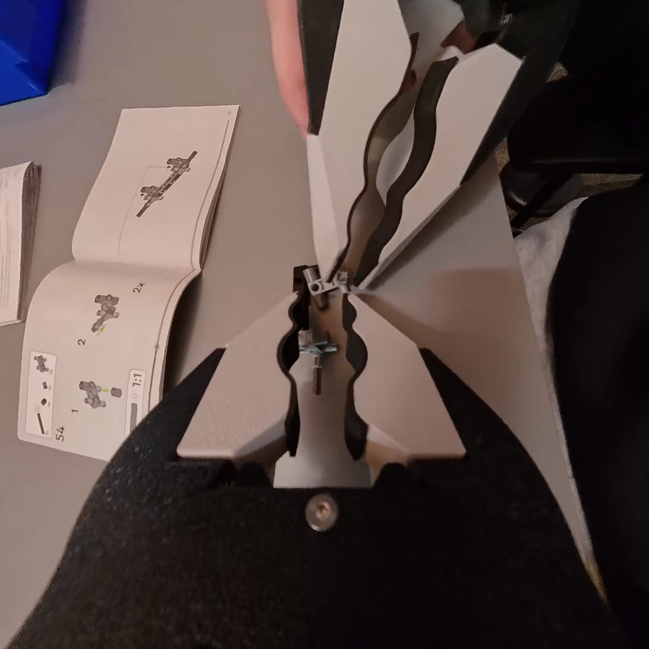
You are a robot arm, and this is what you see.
The spot at pixel x=533, y=114 sits deeper in the scene than the spot at pixel x=251, y=282, by 34 millimetres.
Between the spot at pixel x=537, y=353 and the spot at pixel x=230, y=22, the one lying at greater depth is the spot at pixel x=230, y=22.
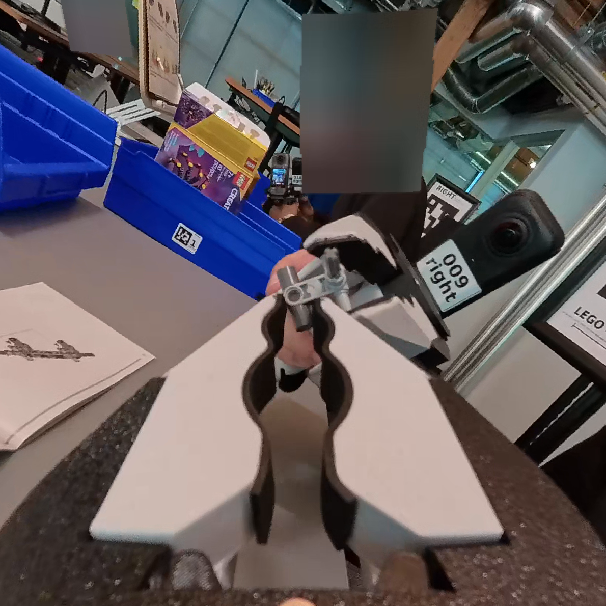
The spot at pixel x=489, y=394 sits deeper in the scene than the spot at pixel x=396, y=500, by 3542 millimetres.
Between the spot at pixel x=52, y=344 and the spot at pixel x=558, y=551, the one lying at greater depth is the spot at pixel x=52, y=344.
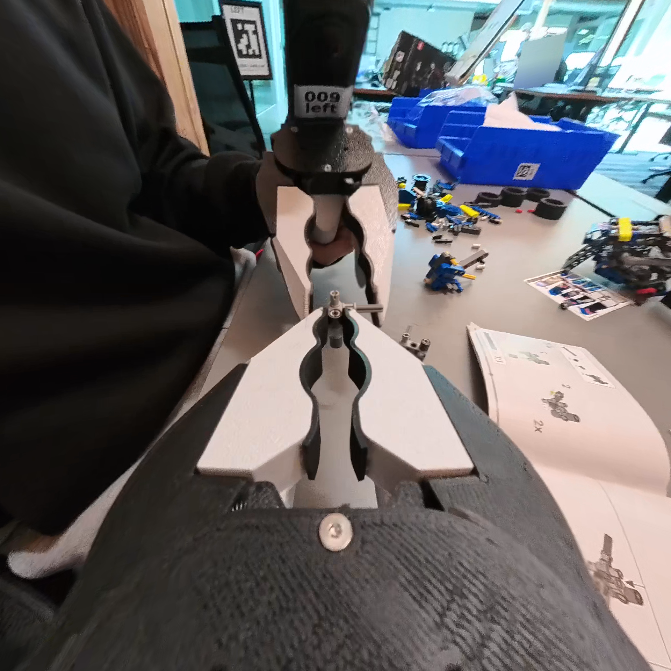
The spot at pixel x=641, y=49 sits deeper in the scene than the spot at pixel x=591, y=659, by 3826 millimetres.
Between the spot at pixel x=610, y=100 and the spot at pixel x=244, y=502, the one lying at greater depth is the spot at pixel x=610, y=100.
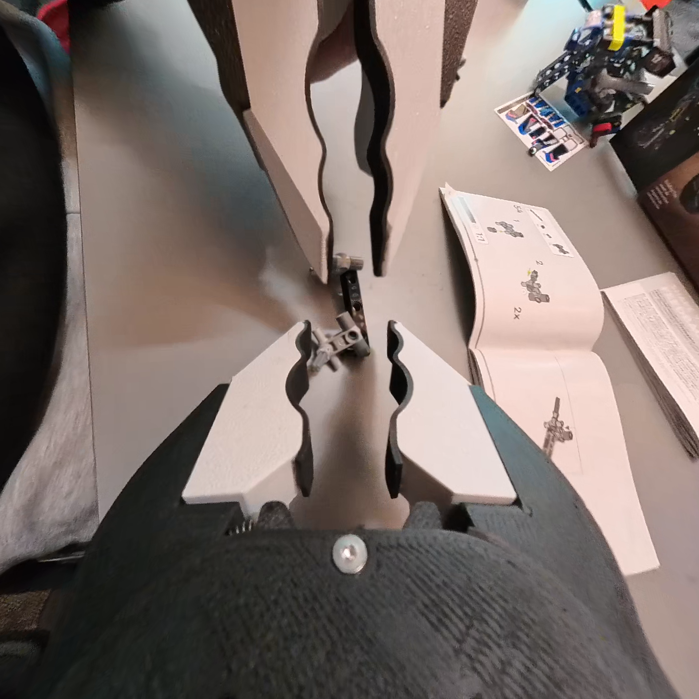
The spot at pixel x=684, y=164 sits deeper in the scene than the spot at pixel x=198, y=108, by 70 millimetres.
Between the spot at pixel x=449, y=404 and the spot at pixel x=347, y=141, the one lying at greater depth is the spot at pixel x=347, y=141.
